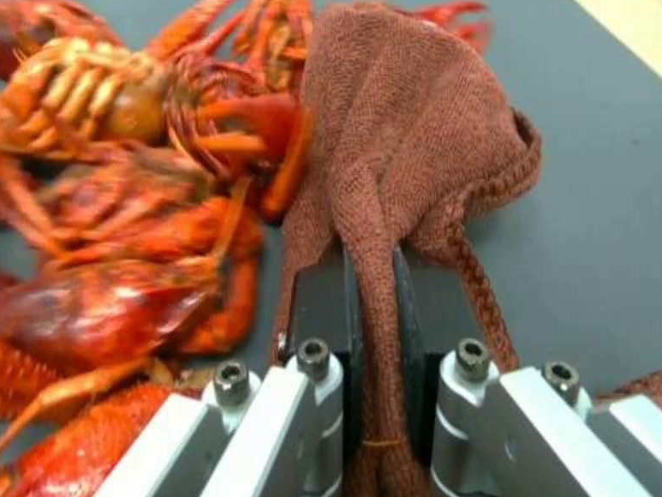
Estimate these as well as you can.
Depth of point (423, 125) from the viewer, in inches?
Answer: Somewhere near 5.9 inches.
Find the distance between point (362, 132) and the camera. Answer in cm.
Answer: 14.9 centimeters.
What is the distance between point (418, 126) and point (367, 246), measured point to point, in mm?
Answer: Approximately 44 millimeters.
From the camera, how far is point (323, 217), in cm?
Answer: Maybe 14.8 centimeters.
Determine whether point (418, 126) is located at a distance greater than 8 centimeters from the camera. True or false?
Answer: True.
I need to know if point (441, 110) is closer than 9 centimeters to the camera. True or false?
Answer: False.
